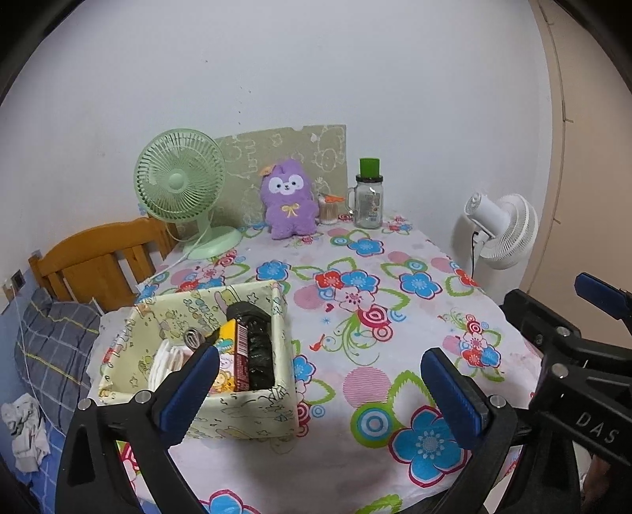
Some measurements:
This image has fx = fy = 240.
Input: Does the green desk fan at (181,168) lie within pixel columns 0 to width / 2?
Options: no | yes
Output: yes
Input: For the green desk fan at (181,168) and the purple plush toy to be equally far from the camera by moving only the green desk fan at (181,168), should the green desk fan at (181,168) go toward the camera or away from the camera?
Options: away from the camera | toward the camera
Output: away from the camera
Input: A gripper starting at the camera moves straight at a fixed speed. Which of the purple plush toy or the green desk fan at (181,168) takes more time to reach?
Options: the green desk fan | the purple plush toy
Output: the purple plush toy
Input: Supposing the image were spun a quarter turn four times, would the green desk fan at (181,168) lie to the left or right of the purple plush toy?
Options: left | right
Output: left
Input: If the white floor fan at (508,222) were pushed straight away from the green lid, which way would it move from the camera's view, left or right?
Options: right | left
Output: right
Input: Turn this photo 90° to the right: does the purple plush toy end up below or above the white floor fan at (508,222)?
Options: above | below
Output: above
